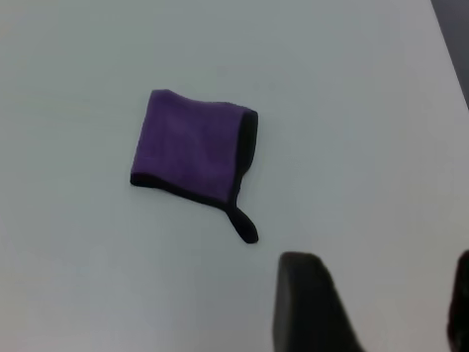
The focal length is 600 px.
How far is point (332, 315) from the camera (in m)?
0.098
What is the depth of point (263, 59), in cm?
69.7
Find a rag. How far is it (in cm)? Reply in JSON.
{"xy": [194, 145], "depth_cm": 59.9}
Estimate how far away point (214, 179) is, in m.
0.581
